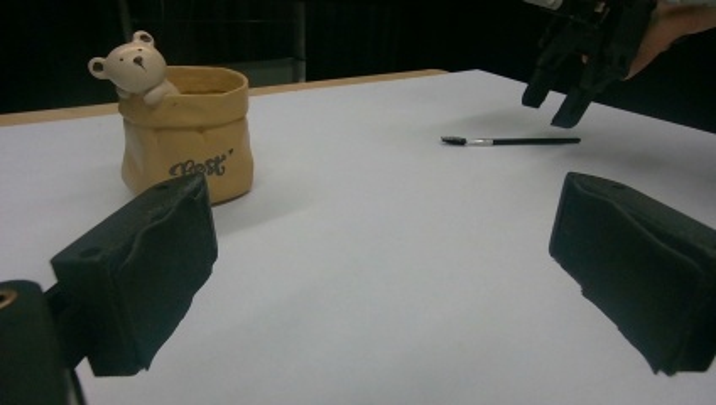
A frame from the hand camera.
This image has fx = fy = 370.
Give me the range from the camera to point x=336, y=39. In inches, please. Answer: Looks like 94.5 inches.
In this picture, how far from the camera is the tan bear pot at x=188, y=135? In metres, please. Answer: Approximately 0.214 metres.
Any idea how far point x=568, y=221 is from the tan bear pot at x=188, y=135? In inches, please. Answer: approx 8.0 inches
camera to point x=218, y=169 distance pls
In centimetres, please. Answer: About 23.4 centimetres.
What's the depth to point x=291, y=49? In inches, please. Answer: Close to 82.5 inches.
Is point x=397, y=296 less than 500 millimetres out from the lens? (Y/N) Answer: Y.
